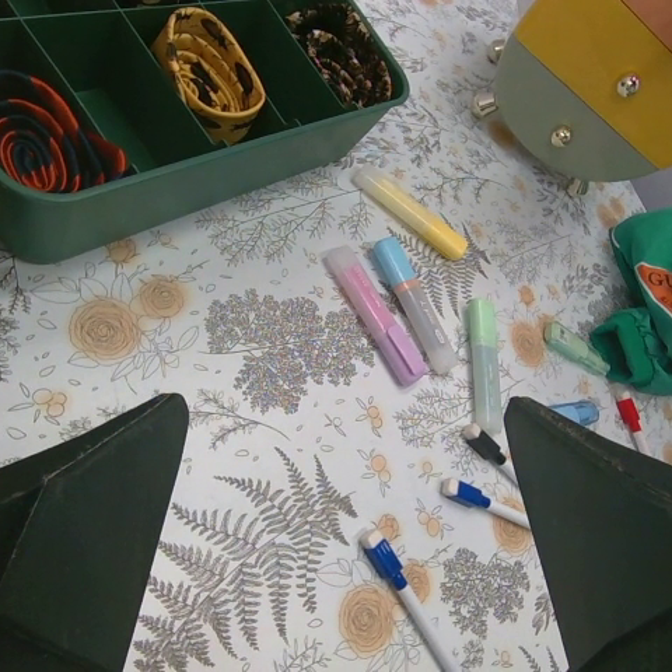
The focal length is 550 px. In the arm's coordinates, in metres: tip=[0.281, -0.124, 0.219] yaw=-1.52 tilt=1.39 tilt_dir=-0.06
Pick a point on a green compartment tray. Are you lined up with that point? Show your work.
Green compartment tray: at (86, 48)
Going straight down, the gripper lands at: (163, 516)
Offset right in the picture ≈ -0.103 m
Offset up in the picture ≈ 0.261 m
Picture right, in the arm's axes = (cos(yaw), sin(yaw)) = (cos(-1.52), sin(-1.52)) = (0.051, -0.999)
Picture up, in the arm's axes = (-sin(yaw), cos(yaw)) = (0.999, 0.051)
Move = offset right · picture right + offset up · picture up = -0.103 · (0.051, -0.999) + 0.261 · (0.999, 0.051) = (0.255, 0.116) m
Target = tip + move = (0.281, -0.124) + (0.255, 0.116) = (0.536, -0.008) m
Length of the move = √(0.255² + 0.116²) = 0.280 m
Lined up (within 0.02 m)? 0.280 ≥ 0.02, so no
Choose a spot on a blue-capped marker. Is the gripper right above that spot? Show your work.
Blue-capped marker: at (378, 549)
Going straight down, the gripper lands at: (163, 516)
Offset right in the picture ≈ 0.134 m
Offset up in the picture ≈ -0.010 m
Picture right, in the arm's axes = (cos(yaw), sin(yaw)) = (cos(-1.52), sin(-1.52)) = (0.051, -0.999)
Picture up, in the arm's axes = (-sin(yaw), cos(yaw)) = (0.999, 0.051)
Move = offset right · picture right + offset up · picture up = 0.134 · (0.051, -0.999) + (-0.010) · (0.999, 0.051) = (-0.003, -0.134) m
Target = tip + move = (0.281, -0.124) + (-0.003, -0.134) = (0.278, -0.258) m
Length of the move = √((-0.003)² + (-0.134)²) = 0.134 m
Lined up (within 0.02 m)? 0.134 ≥ 0.02, so no
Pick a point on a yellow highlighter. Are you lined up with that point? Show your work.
Yellow highlighter: at (424, 223)
Going straight down, the gripper lands at: (163, 516)
Offset right in the picture ≈ 0.177 m
Offset up in the picture ≈ 0.259 m
Picture right, in the arm's axes = (cos(yaw), sin(yaw)) = (cos(-1.52), sin(-1.52)) = (0.051, -0.999)
Picture up, in the arm's axes = (-sin(yaw), cos(yaw)) = (0.999, 0.051)
Move = offset right · picture right + offset up · picture up = 0.177 · (0.051, -0.999) + 0.259 · (0.999, 0.051) = (0.268, -0.164) m
Target = tip + move = (0.281, -0.124) + (0.268, -0.164) = (0.549, -0.288) m
Length of the move = √(0.268² + (-0.164)²) = 0.314 m
Lined up (within 0.02 m)? 0.314 ≥ 0.02, so no
